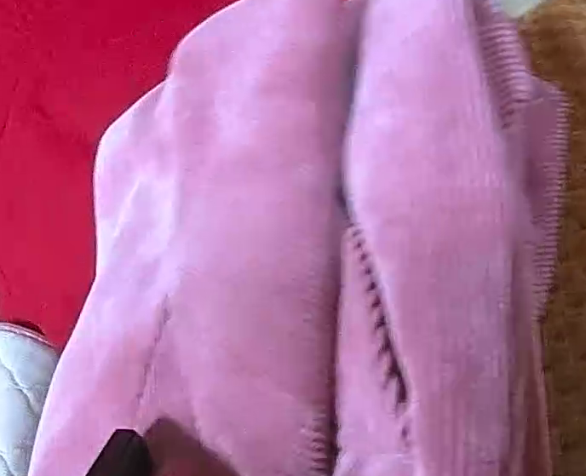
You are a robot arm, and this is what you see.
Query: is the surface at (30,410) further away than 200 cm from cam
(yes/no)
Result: No.
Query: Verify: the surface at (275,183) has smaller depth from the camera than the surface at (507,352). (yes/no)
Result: No.
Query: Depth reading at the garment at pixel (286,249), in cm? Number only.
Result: 11.4
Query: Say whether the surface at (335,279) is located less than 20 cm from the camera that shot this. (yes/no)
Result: Yes.
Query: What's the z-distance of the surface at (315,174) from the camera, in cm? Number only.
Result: 12.0
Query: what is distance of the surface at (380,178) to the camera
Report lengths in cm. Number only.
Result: 10.8
